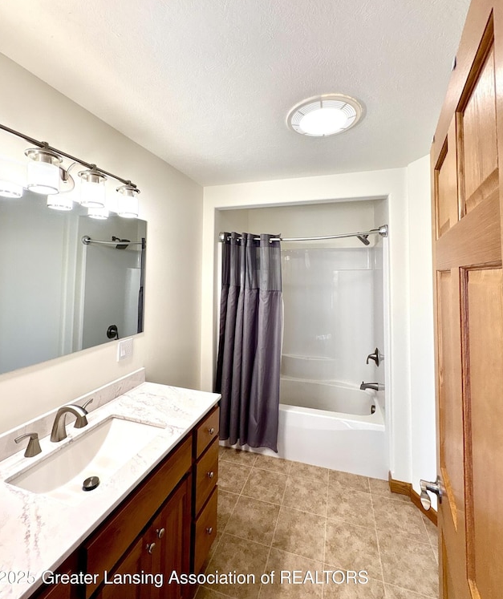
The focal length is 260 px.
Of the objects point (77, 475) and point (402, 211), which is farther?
point (402, 211)

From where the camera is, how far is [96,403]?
4.36ft

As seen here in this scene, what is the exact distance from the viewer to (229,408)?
2.31m

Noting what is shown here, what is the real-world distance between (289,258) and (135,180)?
185 cm

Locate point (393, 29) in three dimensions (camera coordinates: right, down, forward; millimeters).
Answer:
(479, -912, 882)

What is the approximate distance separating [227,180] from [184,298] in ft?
3.48

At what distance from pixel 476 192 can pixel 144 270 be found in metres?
1.62

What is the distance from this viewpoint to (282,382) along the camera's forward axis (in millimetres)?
3019

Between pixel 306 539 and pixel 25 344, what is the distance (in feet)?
5.85

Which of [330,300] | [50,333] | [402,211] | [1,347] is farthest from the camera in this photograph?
[330,300]

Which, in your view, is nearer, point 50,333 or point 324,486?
point 50,333

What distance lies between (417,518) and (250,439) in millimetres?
1235

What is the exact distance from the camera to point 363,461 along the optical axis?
79.5 inches

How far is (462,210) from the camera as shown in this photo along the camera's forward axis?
60 cm

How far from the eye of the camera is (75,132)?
1.26 m

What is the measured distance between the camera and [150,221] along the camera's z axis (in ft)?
5.66

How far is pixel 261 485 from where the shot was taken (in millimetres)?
1925

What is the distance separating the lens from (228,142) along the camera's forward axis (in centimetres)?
161

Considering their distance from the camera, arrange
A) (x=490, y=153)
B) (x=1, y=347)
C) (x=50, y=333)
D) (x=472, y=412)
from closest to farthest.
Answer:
(x=490, y=153)
(x=472, y=412)
(x=1, y=347)
(x=50, y=333)

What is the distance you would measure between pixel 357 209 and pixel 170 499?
2.87 meters

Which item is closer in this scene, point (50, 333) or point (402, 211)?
point (50, 333)

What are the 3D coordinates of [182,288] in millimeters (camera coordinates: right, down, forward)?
(-549, -89, 2095)

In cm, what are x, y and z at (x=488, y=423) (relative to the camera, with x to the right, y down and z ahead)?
(41, 21, 44)
